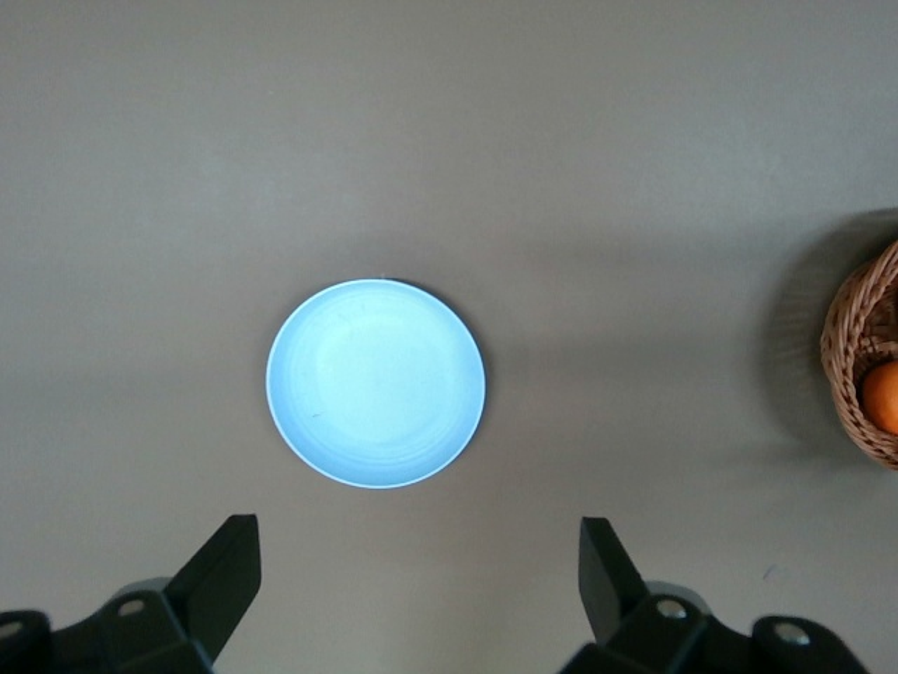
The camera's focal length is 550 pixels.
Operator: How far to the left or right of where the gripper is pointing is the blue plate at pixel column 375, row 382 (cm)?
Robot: About 6.5 centimeters left.
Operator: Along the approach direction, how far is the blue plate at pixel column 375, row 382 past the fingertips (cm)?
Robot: The blue plate at pixel column 375, row 382: 35.5 centimeters.
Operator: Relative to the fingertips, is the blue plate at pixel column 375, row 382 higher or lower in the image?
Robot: The blue plate at pixel column 375, row 382 is higher in the image.
